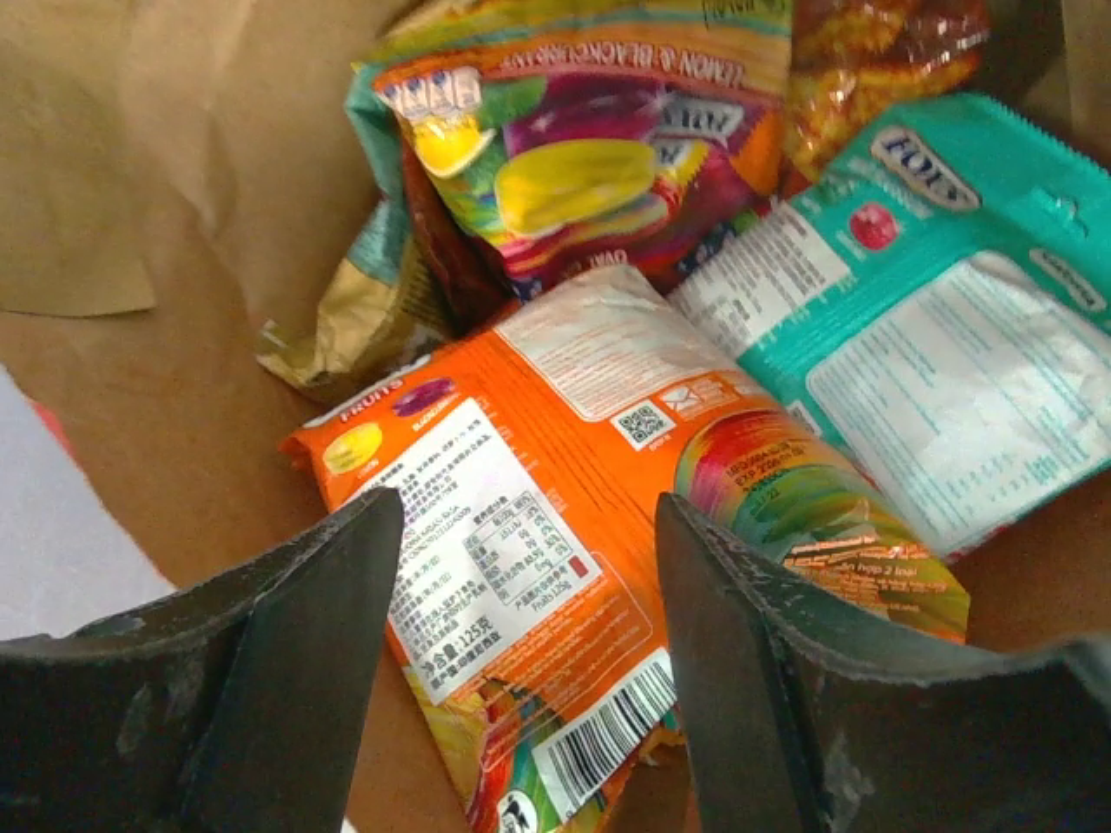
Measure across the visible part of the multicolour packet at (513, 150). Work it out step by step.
Real size ≈ 13.5 cm
Opposite edges: (367, 150), (780, 150)
Size in pixels = 780 - 367 = 413 px
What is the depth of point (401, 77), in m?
0.21
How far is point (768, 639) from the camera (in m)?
0.08
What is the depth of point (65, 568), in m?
0.32
